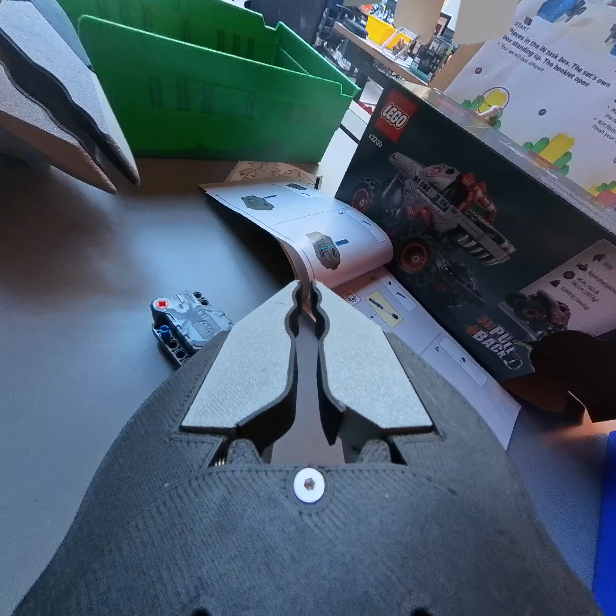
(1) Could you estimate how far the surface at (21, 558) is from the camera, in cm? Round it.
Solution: 11 cm
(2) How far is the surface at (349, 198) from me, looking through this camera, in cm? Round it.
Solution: 29 cm
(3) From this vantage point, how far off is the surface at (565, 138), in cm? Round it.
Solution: 27 cm
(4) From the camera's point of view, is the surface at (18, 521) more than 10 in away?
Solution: nope
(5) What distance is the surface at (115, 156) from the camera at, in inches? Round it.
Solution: 6 in
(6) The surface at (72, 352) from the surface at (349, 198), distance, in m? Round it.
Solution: 0.28 m
